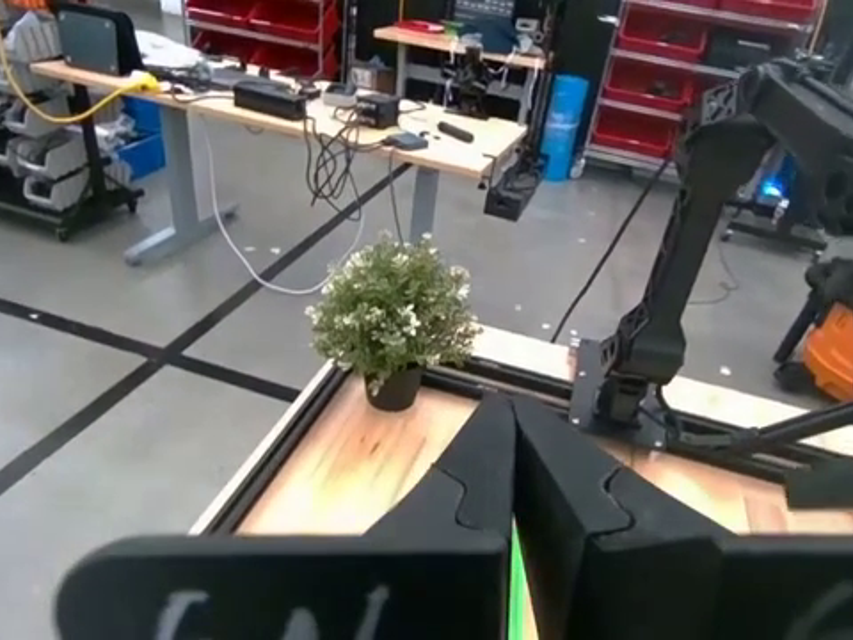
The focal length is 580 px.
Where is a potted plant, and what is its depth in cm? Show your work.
Location: (393, 320)
Opposite edges: (344, 265), (446, 364)
Span in the image = √((446 - 344)² + (364 - 265)²) = 142 px
Physical span ≈ 16.1 cm
Distance from the camera = focal length × physical span / span in the image = 580 × 16.1 / 142 = 65.8 cm
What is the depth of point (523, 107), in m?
4.430
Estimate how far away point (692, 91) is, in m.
4.373
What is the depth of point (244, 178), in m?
3.567
